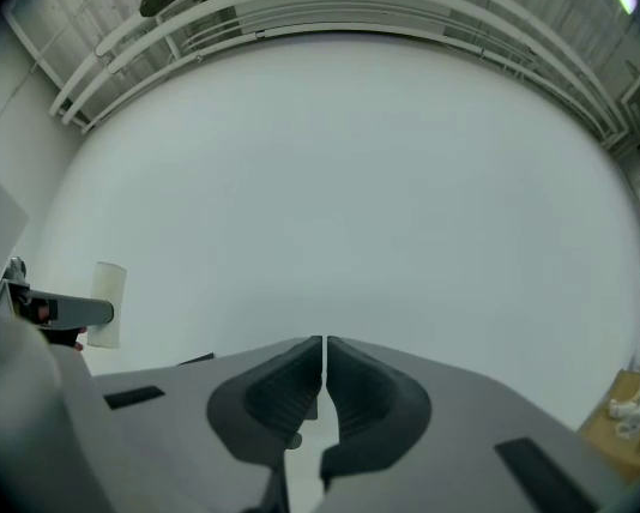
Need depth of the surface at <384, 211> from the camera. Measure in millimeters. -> 303 millimeters
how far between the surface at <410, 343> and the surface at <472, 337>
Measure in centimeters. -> 11.7 centimeters
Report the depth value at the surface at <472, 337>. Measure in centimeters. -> 23.1 centimeters
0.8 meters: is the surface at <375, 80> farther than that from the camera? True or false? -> false
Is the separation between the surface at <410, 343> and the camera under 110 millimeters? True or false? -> false
